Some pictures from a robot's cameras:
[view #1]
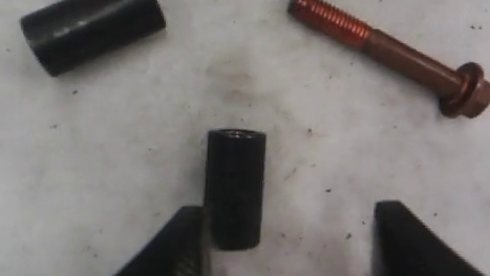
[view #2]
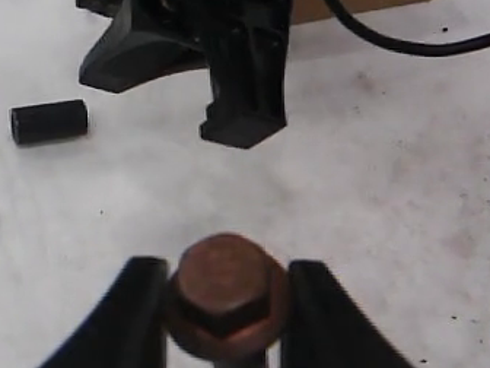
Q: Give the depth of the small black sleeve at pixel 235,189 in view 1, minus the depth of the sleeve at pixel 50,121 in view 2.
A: -0.19 m
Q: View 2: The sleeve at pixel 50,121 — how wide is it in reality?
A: roughly 0.02 m
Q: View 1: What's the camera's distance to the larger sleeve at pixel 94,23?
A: roughly 0.13 m
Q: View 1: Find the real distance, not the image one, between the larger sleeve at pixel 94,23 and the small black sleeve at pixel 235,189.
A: roughly 0.06 m
